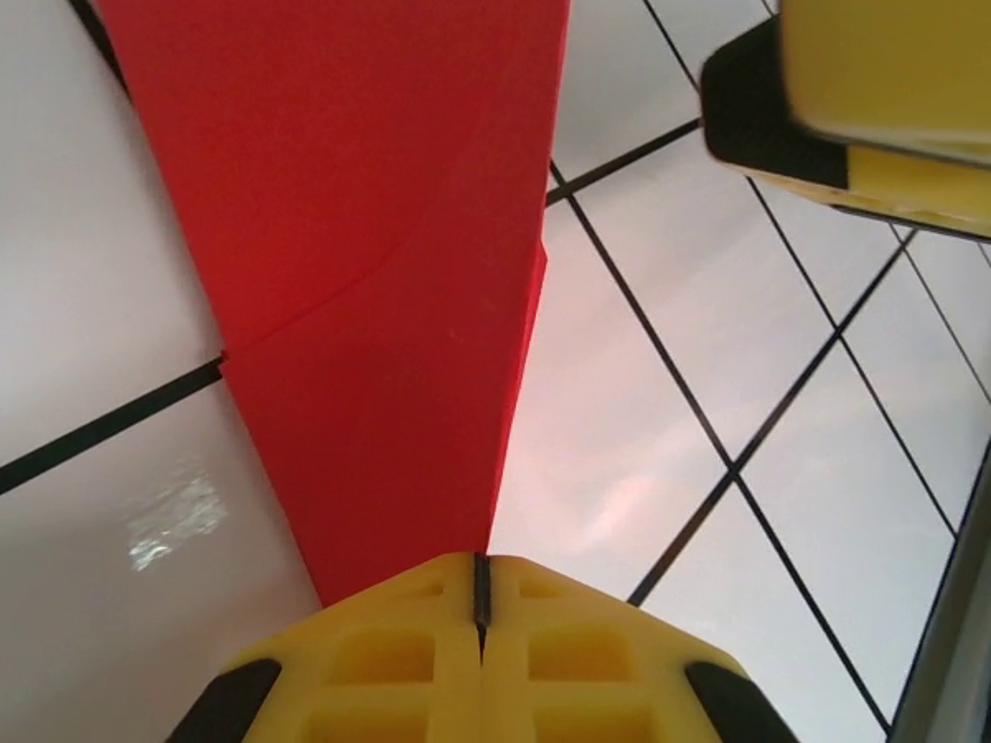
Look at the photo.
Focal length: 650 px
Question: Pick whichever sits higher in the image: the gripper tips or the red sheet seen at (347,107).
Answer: The red sheet seen at (347,107)

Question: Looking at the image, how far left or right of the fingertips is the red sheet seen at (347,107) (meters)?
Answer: Left 0.027 meters

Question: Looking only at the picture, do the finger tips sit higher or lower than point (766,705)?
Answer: Higher

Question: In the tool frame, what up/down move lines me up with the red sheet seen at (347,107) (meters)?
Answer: Up 0.058 meters

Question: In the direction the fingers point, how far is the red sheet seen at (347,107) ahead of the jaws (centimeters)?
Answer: Roughly 6.6 centimeters

